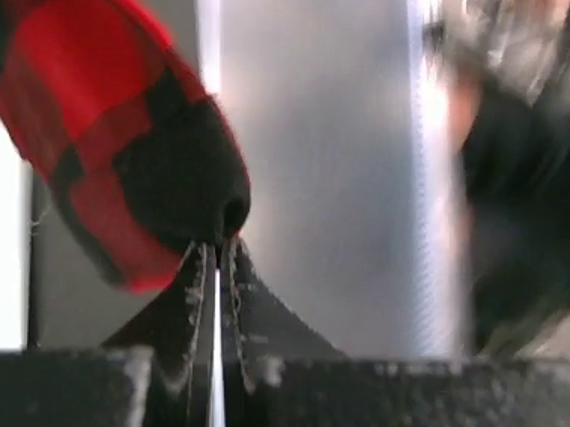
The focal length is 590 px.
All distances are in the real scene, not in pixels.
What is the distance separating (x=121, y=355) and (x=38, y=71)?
0.417 ft

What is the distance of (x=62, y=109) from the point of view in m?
0.144

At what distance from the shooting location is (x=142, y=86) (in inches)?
5.56

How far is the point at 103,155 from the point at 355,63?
43.5 centimetres

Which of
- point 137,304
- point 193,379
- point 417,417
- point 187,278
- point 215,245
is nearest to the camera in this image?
point 417,417

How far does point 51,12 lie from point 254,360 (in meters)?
0.108

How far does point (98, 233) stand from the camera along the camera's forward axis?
5.99 inches

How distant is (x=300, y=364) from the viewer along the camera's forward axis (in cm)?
3.4

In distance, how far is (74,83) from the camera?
0.141 m

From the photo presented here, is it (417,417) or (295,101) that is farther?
(295,101)

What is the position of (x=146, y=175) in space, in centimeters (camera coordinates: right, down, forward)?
(-3.4, -1.0, 14.2)

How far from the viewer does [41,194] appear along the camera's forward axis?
0.260 metres

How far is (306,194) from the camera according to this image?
0.464 metres

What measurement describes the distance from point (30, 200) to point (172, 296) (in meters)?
0.183

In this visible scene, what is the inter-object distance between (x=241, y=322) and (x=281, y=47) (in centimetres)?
37.4

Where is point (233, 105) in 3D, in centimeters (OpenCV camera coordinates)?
(-3.4, -7.2, 38.2)

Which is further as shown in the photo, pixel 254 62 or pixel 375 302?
pixel 375 302

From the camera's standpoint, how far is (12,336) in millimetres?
250

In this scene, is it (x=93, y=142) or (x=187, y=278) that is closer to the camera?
(x=187, y=278)

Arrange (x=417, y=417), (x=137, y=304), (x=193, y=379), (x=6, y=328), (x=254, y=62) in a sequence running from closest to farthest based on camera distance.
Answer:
(x=417, y=417)
(x=193, y=379)
(x=6, y=328)
(x=137, y=304)
(x=254, y=62)

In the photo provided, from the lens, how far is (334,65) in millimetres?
509

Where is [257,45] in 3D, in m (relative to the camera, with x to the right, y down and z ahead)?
(-0.019, -0.120, 0.408)

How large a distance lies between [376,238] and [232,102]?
240 millimetres
